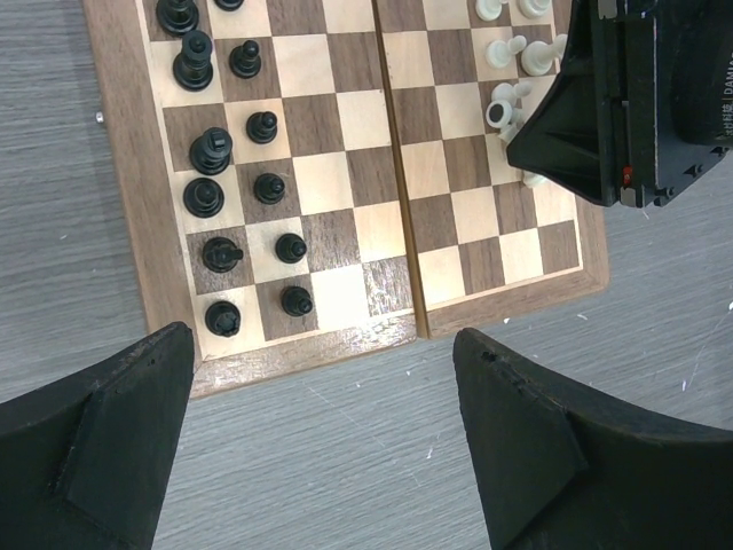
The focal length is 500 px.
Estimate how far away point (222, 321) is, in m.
0.234
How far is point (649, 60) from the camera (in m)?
0.174
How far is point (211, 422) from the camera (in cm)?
27.8
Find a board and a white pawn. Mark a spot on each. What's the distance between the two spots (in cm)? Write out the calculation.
Board: pixel (317, 85), depth ≈ 25.9 cm
White pawn: pixel (503, 50), depth ≈ 28.8 cm
Difference in the image plane ≈ 11.3 cm
Depth difference = 28.8 − 25.9 = 2.9 cm
Distance = √(difference in the image plane² + depth difference²) = √(11.3² + 2.9²) = 11.7 cm
